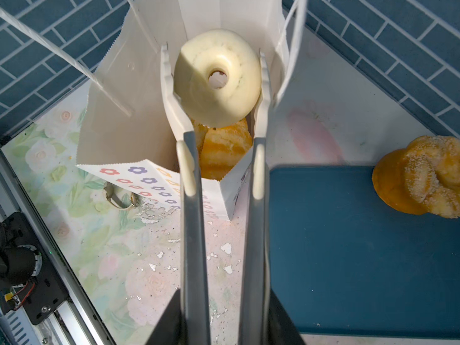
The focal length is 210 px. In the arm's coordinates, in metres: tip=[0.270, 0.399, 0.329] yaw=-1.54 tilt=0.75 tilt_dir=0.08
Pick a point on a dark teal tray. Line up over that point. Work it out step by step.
Dark teal tray: at (369, 258)
Going straight down, the gripper lands at: (218, 299)
Gap right in the image ≈ 0.255 m
Gap up in the image ≈ -0.004 m
Image right, in the arm's axes = (cos(yaw), sin(yaw)) = (cos(-1.54), sin(-1.54)) = (0.031, -1.000)
Image up, in the arm's axes = (-sin(yaw), cos(yaw)) = (1.000, 0.031)
Move = gap right · image right + gap up · image up = 0.255 · (0.031, -1.000) + (-0.004) · (1.000, 0.031) = (0.004, -0.255) m
New position = tip + move = (0.270, 0.399) + (0.004, -0.255) = (0.274, 0.144) m
Distance to move = √(0.004² + (-0.255)²) = 0.255 m
Lined up already (within 0.02 m)? 0.255 ≥ 0.02, so no
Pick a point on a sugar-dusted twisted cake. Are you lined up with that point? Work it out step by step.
Sugar-dusted twisted cake: at (431, 177)
Going straight down, the gripper lands at: (218, 299)
Gap right in the image ≈ 0.309 m
Gap up in the image ≈ 0.109 m
Image right, in the arm's axes = (cos(yaw), sin(yaw)) = (cos(-1.54), sin(-1.54)) = (0.031, -1.000)
Image up, in the arm's axes = (-sin(yaw), cos(yaw)) = (1.000, 0.031)
Move = gap right · image right + gap up · image up = 0.309 · (0.031, -1.000) + 0.109 · (1.000, 0.031) = (0.119, -0.306) m
New position = tip + move = (0.270, 0.399) + (0.119, -0.306) = (0.389, 0.093) m
Distance to move = √(0.119² + (-0.306)²) = 0.328 m
Lined up (within 0.02 m)? 0.328 ≥ 0.02, so no
